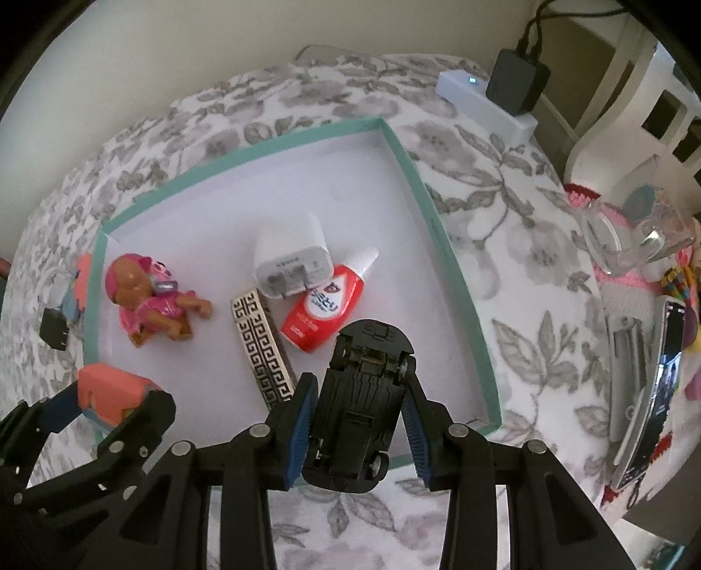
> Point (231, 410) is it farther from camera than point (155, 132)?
no
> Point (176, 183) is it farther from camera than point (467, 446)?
yes
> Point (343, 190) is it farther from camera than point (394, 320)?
yes
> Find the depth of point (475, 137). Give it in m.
Around 0.203 metres.
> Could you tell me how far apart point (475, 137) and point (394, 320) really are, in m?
They're about 0.200 metres apart.
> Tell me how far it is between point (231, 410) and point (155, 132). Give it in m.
I get 0.398 metres.
